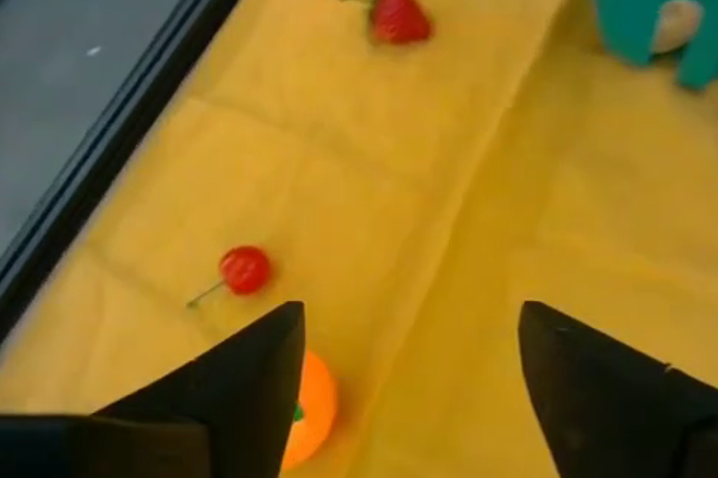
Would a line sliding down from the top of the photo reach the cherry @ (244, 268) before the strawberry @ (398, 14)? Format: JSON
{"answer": "no"}
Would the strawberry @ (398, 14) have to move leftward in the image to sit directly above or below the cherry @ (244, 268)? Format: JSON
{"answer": "yes"}
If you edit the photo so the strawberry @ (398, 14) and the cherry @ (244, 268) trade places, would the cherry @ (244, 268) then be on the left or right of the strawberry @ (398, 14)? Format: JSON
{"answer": "right"}
